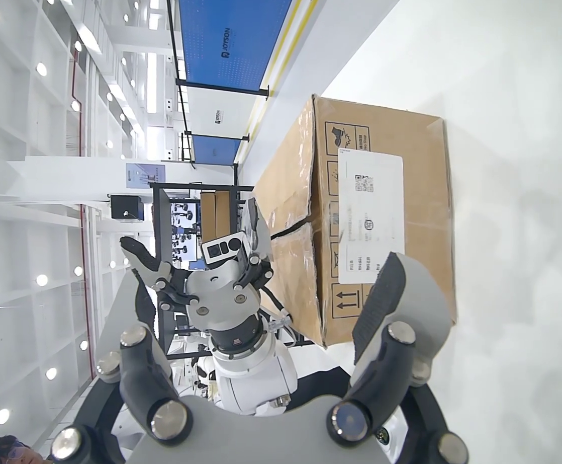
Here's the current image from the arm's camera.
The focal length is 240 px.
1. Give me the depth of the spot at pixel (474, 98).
243 millimetres or so.
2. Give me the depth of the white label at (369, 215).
250 millimetres or so.
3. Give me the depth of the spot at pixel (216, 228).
1034 millimetres or so.
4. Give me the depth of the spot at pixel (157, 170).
3577 millimetres or so.
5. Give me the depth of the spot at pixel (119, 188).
3479 millimetres or so.
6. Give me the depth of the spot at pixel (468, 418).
246 millimetres or so.
